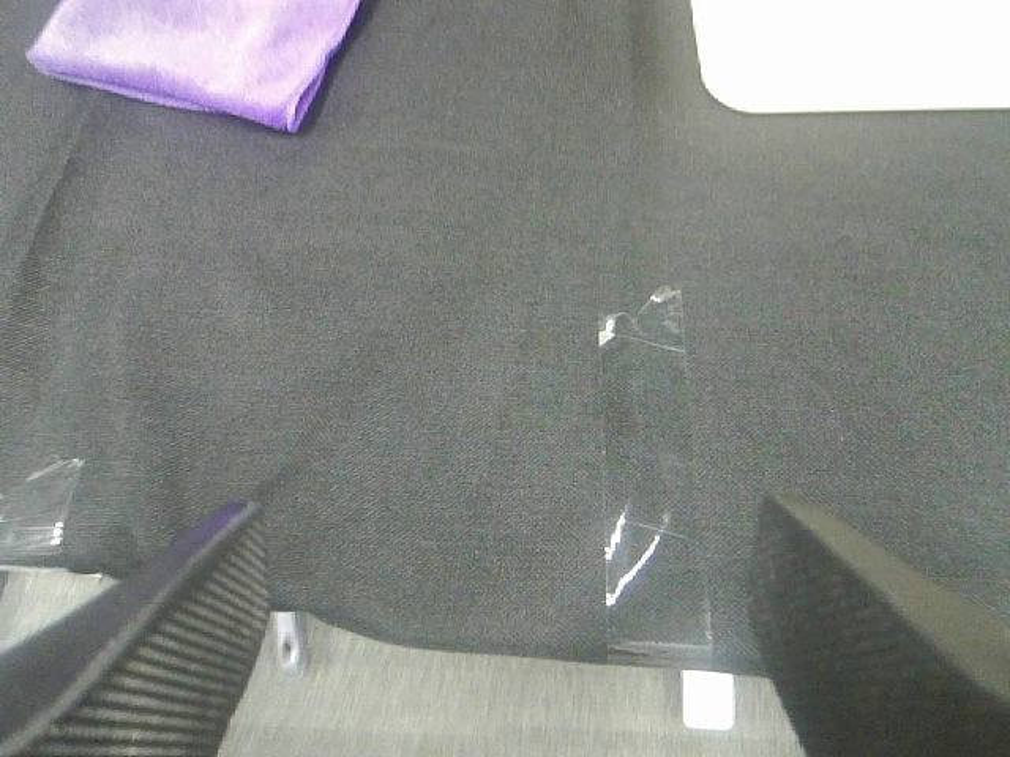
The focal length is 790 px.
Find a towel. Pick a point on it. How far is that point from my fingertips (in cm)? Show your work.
Where the fingertips would meet: at (506, 556), depth: about 12.0 cm
Towel: at (205, 52), depth: about 50.6 cm
Forward = object depth - fingertip depth = 50.6 - 12.0 = 38.6 cm
Right of the fingertips: about -19.0 cm
Down from the fingertips: about -22.1 cm
Straight-line distance = sqrt(forward^2 + right^2 + down^2) = sqrt(38.6^2 + (-19.0)^2 + (-22.1)^2) = 48.4 cm
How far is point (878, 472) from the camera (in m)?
0.377
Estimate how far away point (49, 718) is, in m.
0.066
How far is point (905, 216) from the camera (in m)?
0.440
